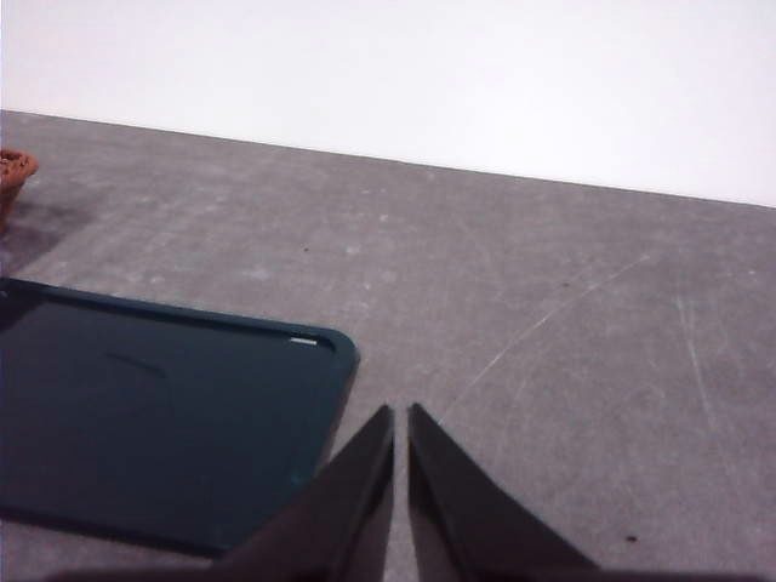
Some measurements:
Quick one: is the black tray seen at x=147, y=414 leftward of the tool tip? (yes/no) Yes.
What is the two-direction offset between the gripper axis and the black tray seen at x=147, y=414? Left 133 millimetres, down 95 millimetres.
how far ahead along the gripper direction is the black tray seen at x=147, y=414 Roughly 143 millimetres.
